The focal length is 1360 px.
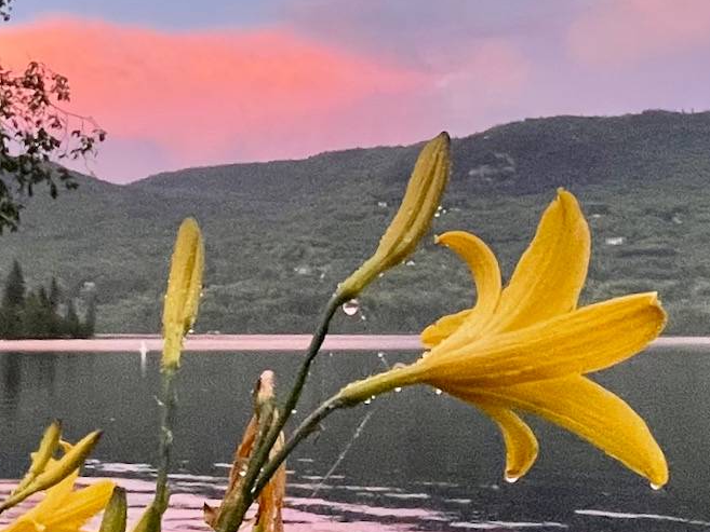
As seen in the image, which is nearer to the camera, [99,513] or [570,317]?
[570,317]

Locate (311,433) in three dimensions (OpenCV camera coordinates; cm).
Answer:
(-2, 6, 51)

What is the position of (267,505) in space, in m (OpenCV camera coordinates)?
(-0.04, 0.11, 0.65)

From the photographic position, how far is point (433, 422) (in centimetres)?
6294

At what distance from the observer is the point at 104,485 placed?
2.68ft

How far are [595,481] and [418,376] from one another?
43519 millimetres

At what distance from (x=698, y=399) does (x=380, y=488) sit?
133 feet

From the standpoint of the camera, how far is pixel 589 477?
4387 centimetres

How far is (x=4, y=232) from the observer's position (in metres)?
11.8

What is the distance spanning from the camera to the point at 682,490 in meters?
41.3

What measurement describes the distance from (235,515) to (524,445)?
0.94 ft

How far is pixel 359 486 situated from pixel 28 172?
92.3 feet

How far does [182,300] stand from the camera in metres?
0.59

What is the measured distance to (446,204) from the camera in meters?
0.56

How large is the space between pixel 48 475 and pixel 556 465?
46.6m

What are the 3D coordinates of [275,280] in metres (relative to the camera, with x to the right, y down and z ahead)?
(-4.38, 0.74, 73.44)

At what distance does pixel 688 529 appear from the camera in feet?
110

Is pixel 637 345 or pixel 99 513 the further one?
pixel 99 513

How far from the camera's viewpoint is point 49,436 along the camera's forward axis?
780 millimetres

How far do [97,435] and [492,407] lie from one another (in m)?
0.26
